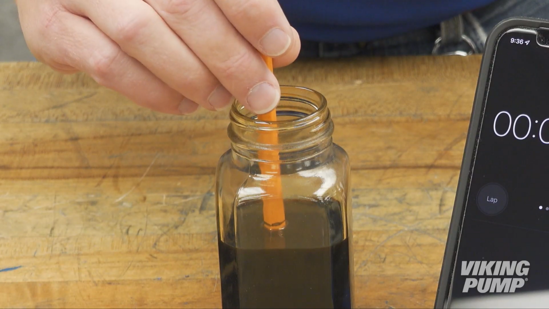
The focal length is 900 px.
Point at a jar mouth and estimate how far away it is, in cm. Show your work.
Position in the image: (286, 109)
Endpoints: (231, 119), (325, 101)
Span in the image = √((325 - 231)² + (119 - 101)²) = 96 px
Actual span ≈ 4.0 cm
Depth = focal length · actual span / span in the image = 900 · 4.0 / 96 = 37.5 cm
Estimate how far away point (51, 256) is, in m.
0.417
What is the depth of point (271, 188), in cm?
35.9
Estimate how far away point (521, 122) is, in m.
0.325
